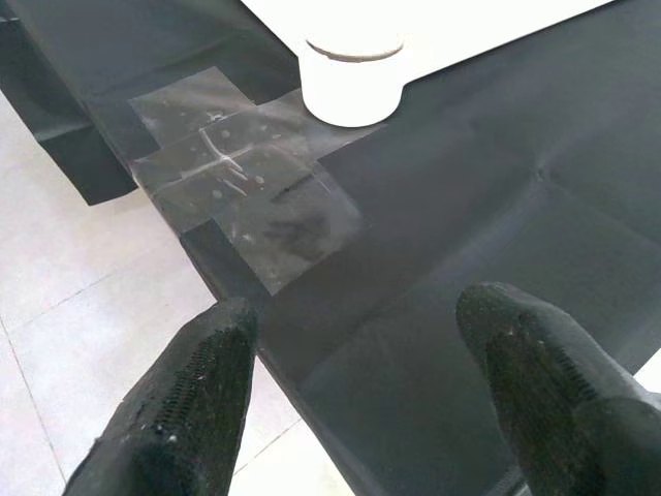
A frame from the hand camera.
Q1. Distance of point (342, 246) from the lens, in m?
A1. 0.219

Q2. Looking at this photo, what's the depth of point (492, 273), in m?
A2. 0.209

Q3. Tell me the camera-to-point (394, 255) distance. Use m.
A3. 0.216

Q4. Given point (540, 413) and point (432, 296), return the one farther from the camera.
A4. point (432, 296)

